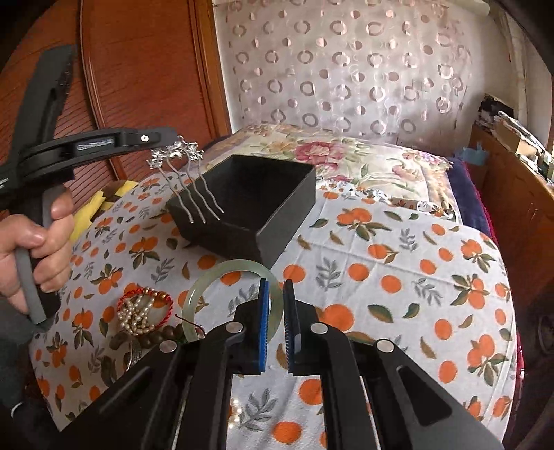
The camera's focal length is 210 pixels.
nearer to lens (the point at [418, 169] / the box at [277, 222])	The box at [277, 222].
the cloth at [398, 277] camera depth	7 in.
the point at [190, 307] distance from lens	5 in.
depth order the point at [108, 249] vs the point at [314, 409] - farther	The point at [108, 249].
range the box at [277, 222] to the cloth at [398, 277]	5 in.
